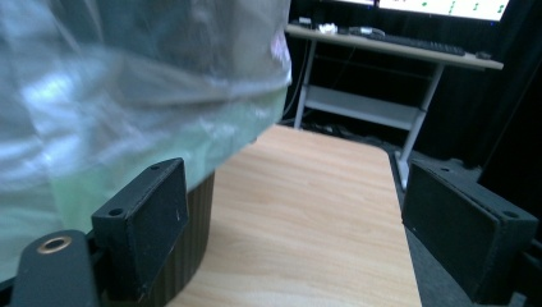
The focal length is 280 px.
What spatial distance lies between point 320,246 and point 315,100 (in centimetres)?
166.5

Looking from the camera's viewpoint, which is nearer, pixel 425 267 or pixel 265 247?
pixel 265 247

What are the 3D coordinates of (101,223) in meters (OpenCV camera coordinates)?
(-0.037, 0.015, 0.060)

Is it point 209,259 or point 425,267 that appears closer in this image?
point 209,259

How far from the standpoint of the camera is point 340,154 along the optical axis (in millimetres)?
468

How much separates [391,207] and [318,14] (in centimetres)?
167.2

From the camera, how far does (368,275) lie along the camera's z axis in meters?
0.258

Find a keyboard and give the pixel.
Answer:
[423,44]

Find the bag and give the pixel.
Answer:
(128, 82)

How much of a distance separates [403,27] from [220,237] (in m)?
1.901

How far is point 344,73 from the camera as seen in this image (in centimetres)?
186.3

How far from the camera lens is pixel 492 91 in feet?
5.618

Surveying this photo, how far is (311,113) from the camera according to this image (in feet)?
7.122

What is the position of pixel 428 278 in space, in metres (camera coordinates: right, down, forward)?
(0.600, 0.473, 1.043)

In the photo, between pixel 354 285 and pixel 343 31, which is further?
pixel 343 31

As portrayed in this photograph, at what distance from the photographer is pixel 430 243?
0.273 feet

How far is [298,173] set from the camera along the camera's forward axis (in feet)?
1.308

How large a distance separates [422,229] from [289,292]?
0.580 ft

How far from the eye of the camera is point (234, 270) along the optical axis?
0.804 feet
